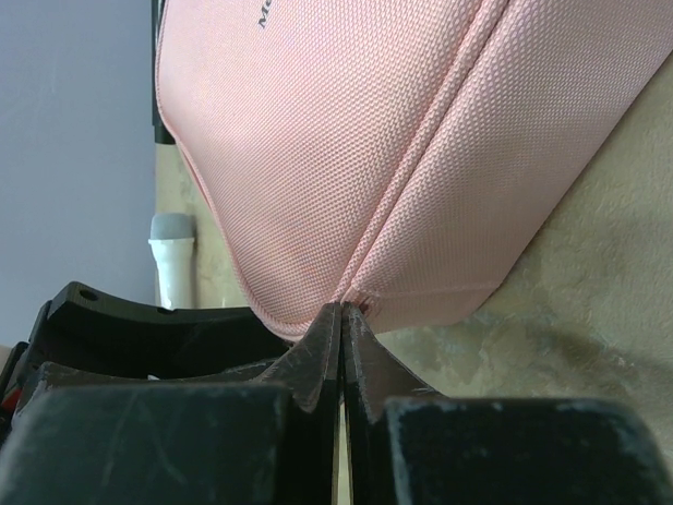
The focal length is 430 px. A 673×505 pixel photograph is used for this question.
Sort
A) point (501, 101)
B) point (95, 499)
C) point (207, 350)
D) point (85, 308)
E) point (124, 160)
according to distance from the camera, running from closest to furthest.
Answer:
point (95, 499)
point (501, 101)
point (85, 308)
point (207, 350)
point (124, 160)

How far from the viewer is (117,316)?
177 mm

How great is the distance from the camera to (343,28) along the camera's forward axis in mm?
120

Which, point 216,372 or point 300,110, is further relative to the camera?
point 216,372

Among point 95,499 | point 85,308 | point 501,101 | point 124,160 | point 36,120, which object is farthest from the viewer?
point 124,160

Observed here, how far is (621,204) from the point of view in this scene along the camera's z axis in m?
0.155

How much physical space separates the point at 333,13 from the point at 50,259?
2.113ft

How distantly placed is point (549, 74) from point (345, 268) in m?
0.080

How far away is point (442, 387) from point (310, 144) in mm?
153

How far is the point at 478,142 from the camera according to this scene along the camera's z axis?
0.113 m

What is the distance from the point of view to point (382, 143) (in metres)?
0.117

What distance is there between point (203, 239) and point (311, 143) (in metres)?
0.382

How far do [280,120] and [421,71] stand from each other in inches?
2.14

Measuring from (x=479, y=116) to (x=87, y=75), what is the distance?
0.667 m

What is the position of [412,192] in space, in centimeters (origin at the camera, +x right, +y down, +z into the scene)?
(2.1, -1.7, 12.0)

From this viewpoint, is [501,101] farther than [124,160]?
No

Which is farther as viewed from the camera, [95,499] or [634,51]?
[634,51]

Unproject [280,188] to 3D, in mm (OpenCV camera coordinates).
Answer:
(-19, -22, 150)

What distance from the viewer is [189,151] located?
0.715 feet

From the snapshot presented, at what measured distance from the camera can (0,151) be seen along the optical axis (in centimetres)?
56.7

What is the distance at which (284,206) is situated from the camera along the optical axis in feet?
0.494

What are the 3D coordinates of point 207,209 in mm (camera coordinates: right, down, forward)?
(-140, -46, 472)

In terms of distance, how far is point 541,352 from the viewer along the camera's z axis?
7.10 inches
